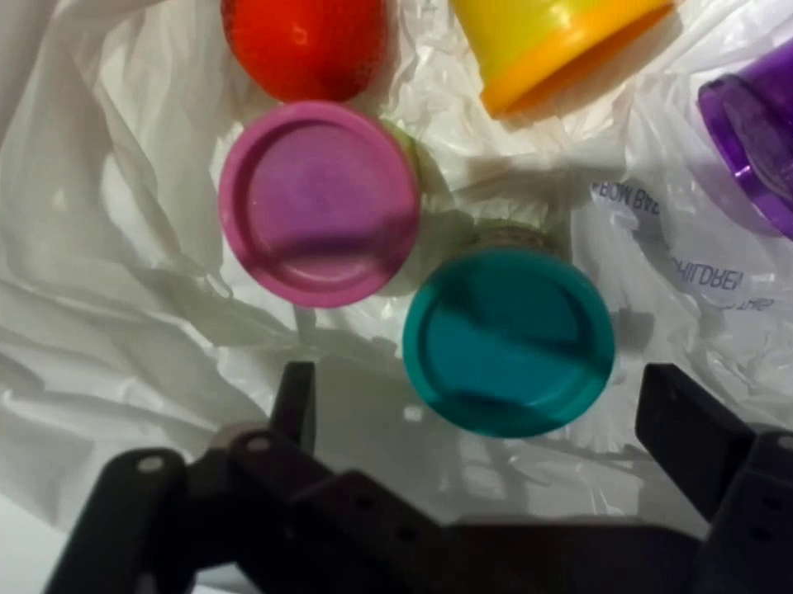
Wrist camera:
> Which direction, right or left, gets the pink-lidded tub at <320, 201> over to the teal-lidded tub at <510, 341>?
right
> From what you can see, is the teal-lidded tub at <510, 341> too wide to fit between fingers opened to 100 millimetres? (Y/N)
N
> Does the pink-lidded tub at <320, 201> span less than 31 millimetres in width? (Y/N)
N
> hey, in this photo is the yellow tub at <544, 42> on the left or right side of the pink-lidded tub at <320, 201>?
right
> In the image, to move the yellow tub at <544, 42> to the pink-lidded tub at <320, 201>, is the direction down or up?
down
